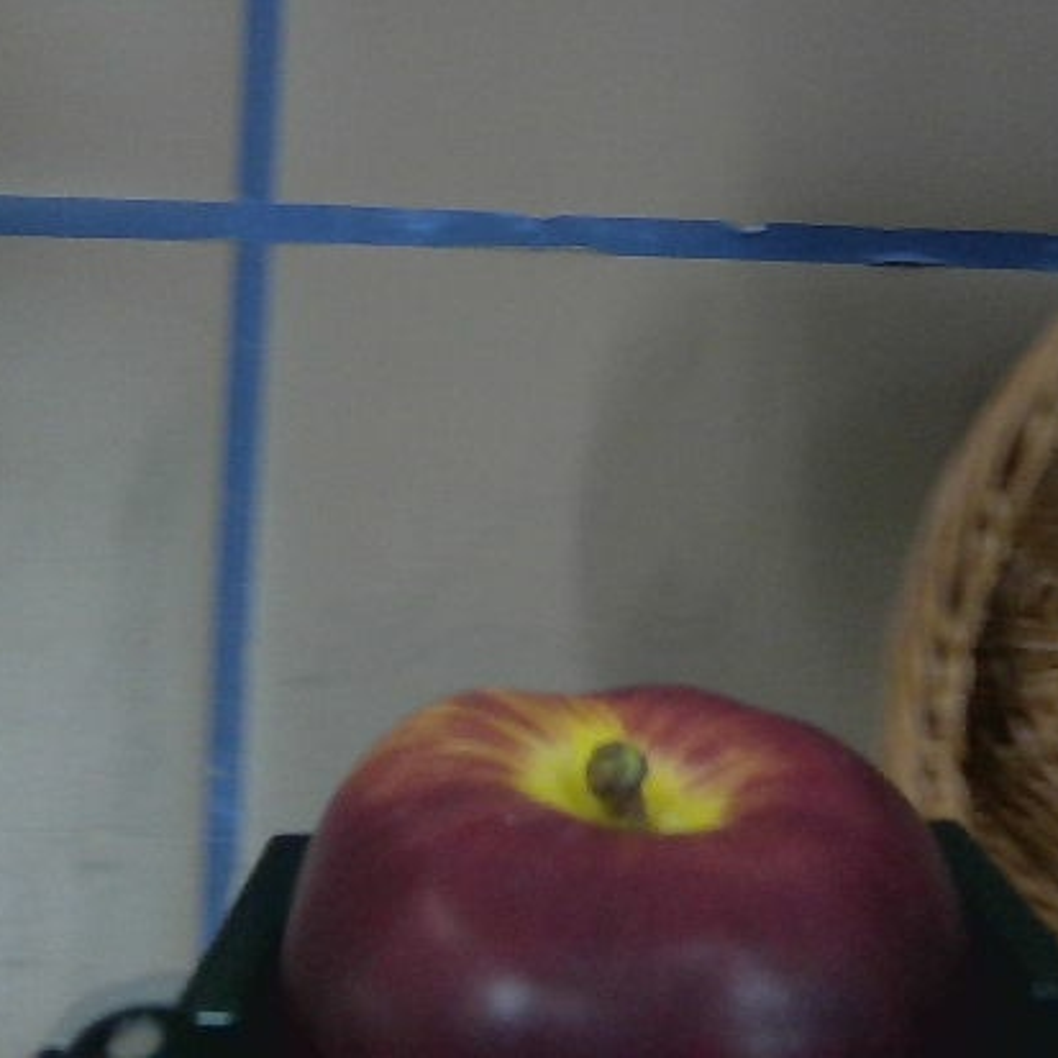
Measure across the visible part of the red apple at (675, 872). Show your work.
Real size ≈ 7.2 cm
Endpoints: (303, 872), (946, 872)
Size in the image = 946 − 303 = 643 px
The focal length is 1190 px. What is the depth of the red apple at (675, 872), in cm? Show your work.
Depth = focal length × real size ÷ size in the image = 1190 × 7.2 ÷ 643 = 13.3 cm
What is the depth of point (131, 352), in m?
0.297
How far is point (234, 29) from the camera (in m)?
0.294
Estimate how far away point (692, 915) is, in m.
0.123
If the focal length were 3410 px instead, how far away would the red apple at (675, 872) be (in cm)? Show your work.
Depth = focal length × real size ÷ size in the image = 3410 × 7.2 ÷ 643 = 38.2 cm
